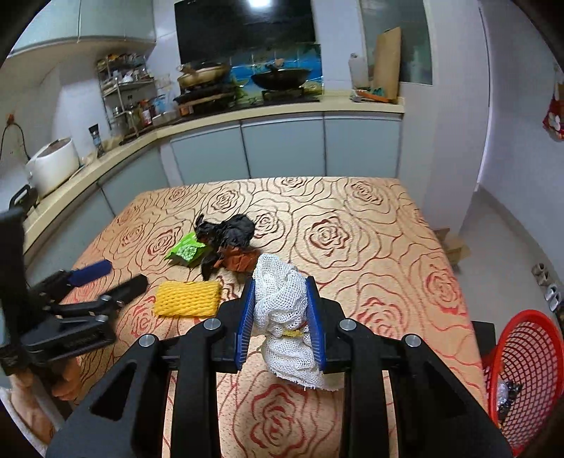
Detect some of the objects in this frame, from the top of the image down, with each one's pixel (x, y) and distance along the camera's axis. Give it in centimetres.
black wok: [287, 79], 86.8 cm
green snack wrapper: [188, 249], 26.5 cm
cardboard box: [455, 249], 74.9 cm
yellow foam net: [173, 298], 21.0 cm

